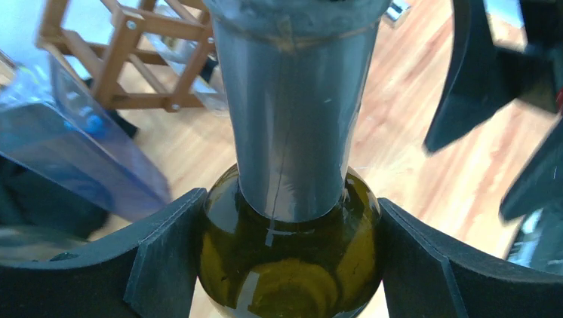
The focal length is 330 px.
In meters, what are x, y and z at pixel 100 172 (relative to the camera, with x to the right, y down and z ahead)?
(-0.170, 0.013, 0.311)

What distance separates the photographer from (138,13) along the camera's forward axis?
1.048ft

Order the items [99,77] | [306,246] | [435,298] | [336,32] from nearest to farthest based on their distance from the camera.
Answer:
1. [336,32]
2. [435,298]
3. [306,246]
4. [99,77]

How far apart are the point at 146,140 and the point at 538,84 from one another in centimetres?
49.6

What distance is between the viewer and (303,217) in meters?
0.098

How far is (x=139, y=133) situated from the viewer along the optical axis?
0.526m

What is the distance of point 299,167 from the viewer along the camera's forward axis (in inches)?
3.30

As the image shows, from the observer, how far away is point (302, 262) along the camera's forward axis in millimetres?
100

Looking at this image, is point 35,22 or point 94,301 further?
point 35,22

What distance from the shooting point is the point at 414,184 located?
0.488 meters

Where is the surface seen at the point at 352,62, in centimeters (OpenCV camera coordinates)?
(1.4, -2.0, 6.6)

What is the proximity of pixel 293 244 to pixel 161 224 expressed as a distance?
0.136ft

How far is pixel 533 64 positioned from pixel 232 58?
23.9 centimetres

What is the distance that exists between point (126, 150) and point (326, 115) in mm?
323

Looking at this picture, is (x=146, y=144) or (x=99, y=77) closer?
(x=99, y=77)

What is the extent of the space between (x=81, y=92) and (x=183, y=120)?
259mm

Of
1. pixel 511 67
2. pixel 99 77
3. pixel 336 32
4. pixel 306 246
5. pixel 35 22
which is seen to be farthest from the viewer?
pixel 35 22

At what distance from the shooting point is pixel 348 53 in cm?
6.3

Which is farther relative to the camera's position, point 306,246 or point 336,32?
point 306,246

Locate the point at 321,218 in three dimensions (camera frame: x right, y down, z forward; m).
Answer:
(0.012, 0.019, 0.102)

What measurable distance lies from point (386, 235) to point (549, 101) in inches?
7.48

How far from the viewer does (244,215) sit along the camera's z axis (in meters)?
0.105

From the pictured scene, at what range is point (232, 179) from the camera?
4.66 inches
